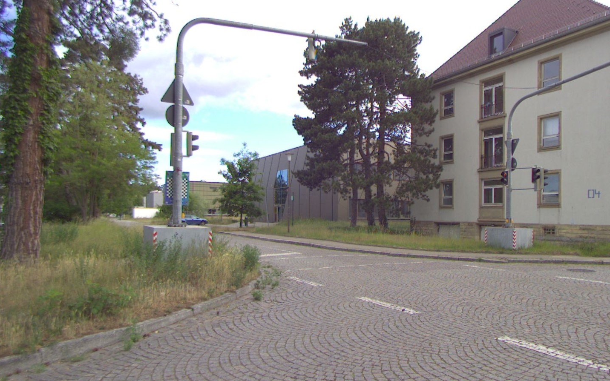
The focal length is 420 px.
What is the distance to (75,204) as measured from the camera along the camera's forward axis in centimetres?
3898

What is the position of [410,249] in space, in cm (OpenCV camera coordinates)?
(447, 241, 1757)

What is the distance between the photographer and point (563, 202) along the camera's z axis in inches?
976

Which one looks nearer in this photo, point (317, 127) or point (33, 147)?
point (33, 147)

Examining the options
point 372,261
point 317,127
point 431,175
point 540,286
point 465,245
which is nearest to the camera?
point 540,286

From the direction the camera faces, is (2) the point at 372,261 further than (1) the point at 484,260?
No

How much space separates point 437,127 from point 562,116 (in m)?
10.2

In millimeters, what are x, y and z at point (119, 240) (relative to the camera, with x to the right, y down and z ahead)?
(-6204, 1632, 14279)

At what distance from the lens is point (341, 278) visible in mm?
9511

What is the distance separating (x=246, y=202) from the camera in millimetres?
37747

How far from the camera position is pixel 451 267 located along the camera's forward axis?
11216mm

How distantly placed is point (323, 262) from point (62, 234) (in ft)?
25.0

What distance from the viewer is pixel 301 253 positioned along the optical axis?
595 inches

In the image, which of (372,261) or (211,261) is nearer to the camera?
(211,261)

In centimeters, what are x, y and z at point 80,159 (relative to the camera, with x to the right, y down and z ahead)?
(-1917, -251, 3695)

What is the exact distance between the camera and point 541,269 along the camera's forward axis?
10962 millimetres

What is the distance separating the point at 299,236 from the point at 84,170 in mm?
20606

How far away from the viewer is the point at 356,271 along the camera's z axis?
33.9 feet

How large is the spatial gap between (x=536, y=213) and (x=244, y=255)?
23086 mm

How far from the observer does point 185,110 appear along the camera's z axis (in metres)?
11.3

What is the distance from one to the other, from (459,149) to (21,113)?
29139 millimetres

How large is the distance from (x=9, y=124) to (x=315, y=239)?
15.2 metres

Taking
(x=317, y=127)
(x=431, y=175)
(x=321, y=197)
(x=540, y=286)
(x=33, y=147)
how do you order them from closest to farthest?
(x=540, y=286)
(x=33, y=147)
(x=431, y=175)
(x=317, y=127)
(x=321, y=197)
